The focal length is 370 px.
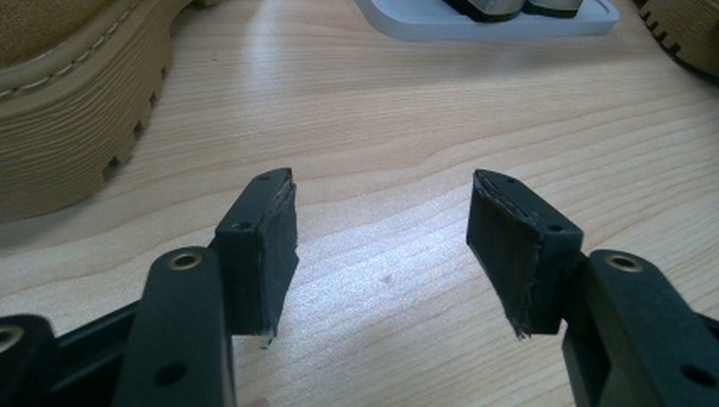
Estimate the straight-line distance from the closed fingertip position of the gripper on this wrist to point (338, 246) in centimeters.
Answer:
4.7

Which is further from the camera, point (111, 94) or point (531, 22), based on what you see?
point (531, 22)

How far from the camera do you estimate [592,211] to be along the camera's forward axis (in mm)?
195

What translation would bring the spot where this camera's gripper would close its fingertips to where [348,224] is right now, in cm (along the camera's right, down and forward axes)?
(-0.9, 1.3, 4.6)

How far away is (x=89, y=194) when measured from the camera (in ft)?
0.419

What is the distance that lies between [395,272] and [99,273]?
0.104 metres

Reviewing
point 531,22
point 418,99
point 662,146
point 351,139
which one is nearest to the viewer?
point 351,139

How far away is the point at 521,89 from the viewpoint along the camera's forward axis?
0.239 metres

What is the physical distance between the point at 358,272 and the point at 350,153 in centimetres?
5.9

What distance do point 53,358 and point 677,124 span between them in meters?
0.357

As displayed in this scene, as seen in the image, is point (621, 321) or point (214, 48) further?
point (214, 48)

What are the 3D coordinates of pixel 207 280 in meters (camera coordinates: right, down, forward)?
(-0.028, 0.014, 0.068)

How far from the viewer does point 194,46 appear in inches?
7.32

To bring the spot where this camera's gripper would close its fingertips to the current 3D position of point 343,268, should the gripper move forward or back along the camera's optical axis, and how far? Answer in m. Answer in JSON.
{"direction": "forward", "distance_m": 0.035}

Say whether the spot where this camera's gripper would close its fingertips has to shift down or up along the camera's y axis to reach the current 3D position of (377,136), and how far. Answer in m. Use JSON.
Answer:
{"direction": "up", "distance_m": 0.029}

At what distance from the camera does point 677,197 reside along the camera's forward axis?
219 mm

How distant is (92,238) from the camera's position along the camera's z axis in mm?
126

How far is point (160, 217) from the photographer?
0.444 feet

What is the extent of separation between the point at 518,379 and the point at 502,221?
3.23 inches

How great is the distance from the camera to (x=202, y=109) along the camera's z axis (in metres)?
0.167

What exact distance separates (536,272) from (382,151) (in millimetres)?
114

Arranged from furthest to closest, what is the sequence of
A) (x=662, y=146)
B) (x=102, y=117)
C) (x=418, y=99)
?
(x=662, y=146)
(x=418, y=99)
(x=102, y=117)

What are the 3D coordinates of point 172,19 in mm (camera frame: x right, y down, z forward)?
(-83, -82, 162)

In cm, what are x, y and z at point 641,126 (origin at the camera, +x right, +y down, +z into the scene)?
(19.5, -5.3, 25.2)

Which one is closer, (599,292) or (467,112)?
(599,292)

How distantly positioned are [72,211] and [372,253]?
110 mm

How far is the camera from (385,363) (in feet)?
0.420
